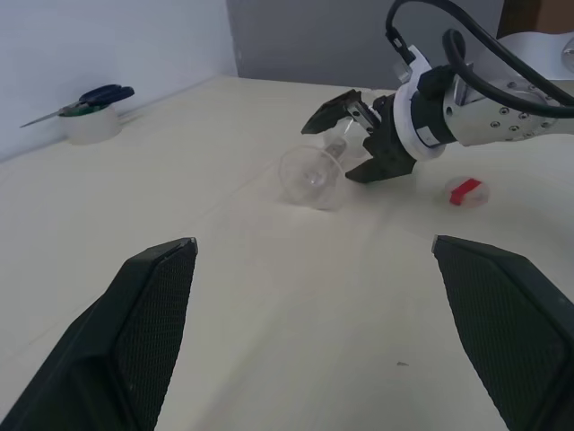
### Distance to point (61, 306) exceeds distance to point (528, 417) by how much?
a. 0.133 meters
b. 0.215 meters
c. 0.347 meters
b.

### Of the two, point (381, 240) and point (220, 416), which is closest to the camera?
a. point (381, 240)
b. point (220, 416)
b.

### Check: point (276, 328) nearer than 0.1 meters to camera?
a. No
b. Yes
a.

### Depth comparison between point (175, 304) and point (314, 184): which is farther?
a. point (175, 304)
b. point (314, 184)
b.

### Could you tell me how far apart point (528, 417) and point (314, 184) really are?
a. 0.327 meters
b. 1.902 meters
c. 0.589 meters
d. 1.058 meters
a.

